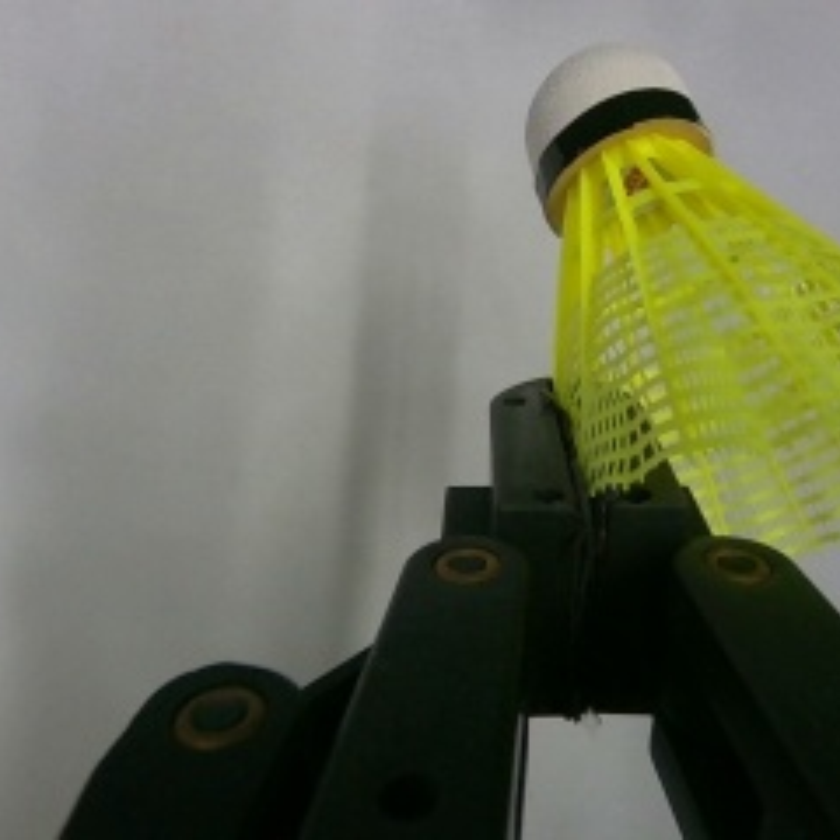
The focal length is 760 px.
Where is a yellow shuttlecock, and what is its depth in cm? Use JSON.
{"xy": [757, 369], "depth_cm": 8.8}
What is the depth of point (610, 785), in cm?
20.8
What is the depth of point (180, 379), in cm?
20.6
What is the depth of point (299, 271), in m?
0.21
